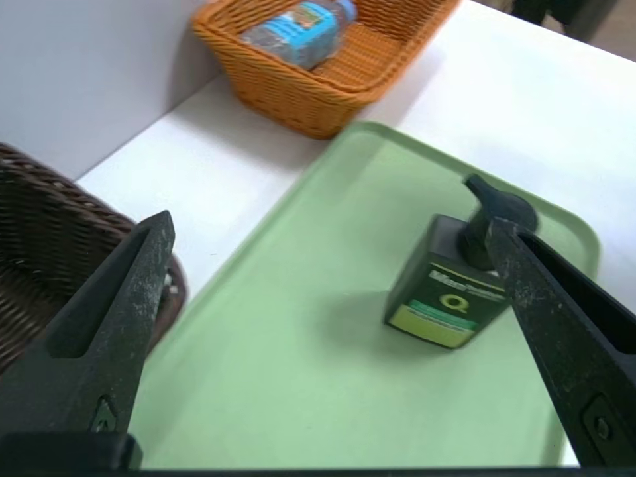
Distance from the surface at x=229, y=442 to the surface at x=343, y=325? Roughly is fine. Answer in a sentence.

My estimate is 5 in.

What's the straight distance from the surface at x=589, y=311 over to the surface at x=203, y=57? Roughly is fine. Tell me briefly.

Looks like 18 in.

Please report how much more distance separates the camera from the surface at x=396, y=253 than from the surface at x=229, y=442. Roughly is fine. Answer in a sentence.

It's 4 in farther away.

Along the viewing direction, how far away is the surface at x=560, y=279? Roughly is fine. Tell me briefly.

Maybe 4 in.

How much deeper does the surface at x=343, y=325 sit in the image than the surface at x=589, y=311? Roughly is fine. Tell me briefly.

Roughly 9 in.

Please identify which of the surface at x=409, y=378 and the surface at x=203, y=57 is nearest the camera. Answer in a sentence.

The surface at x=409, y=378 is nearer.

